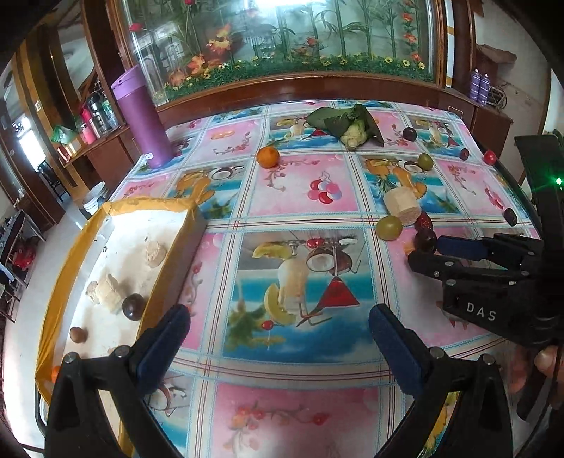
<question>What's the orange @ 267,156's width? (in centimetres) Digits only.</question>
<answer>3.2</answer>
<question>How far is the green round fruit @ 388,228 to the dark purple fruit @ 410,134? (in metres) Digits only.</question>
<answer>0.251</answer>
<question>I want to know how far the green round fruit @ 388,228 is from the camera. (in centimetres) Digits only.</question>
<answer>18.1</answer>
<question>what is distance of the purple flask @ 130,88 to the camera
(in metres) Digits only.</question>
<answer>0.235</answer>
